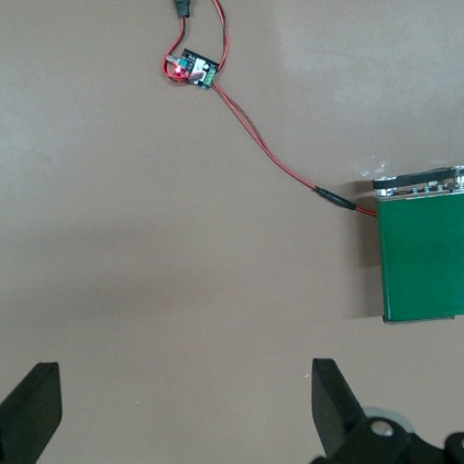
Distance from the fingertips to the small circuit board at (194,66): 445 mm.
